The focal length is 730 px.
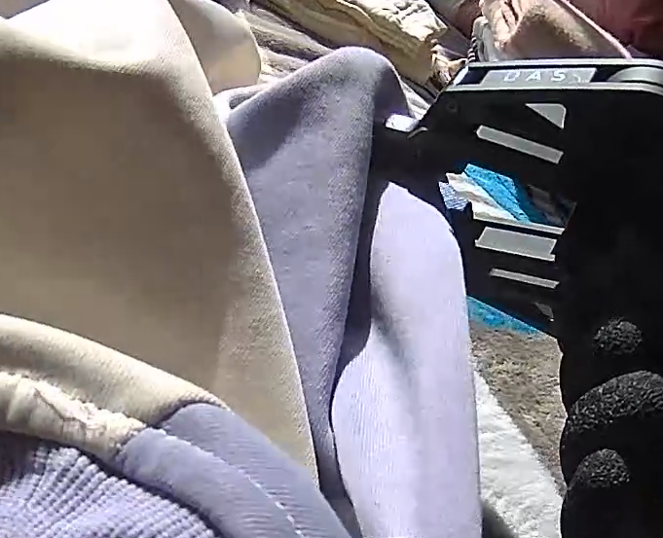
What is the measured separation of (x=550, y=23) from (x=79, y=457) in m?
0.527

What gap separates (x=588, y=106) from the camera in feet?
0.593

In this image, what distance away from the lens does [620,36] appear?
0.751m

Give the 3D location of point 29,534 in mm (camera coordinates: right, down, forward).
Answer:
(-41, 35, 87)

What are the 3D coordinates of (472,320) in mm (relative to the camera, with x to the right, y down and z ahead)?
(71, 25, 362)

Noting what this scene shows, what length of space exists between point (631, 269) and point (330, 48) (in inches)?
16.95

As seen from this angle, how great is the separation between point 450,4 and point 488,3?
0.974ft

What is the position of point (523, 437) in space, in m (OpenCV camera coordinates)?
(0.088, 0.075, 0.317)

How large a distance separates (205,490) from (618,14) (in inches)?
32.13

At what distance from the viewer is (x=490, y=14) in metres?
0.612

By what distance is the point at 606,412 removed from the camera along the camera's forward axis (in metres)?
0.163

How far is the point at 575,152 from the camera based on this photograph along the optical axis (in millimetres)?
191

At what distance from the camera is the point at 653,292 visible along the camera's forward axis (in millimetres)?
173

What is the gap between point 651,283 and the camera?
0.174 metres

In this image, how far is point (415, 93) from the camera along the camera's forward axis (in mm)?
596

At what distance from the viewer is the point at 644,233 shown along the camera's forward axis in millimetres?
183
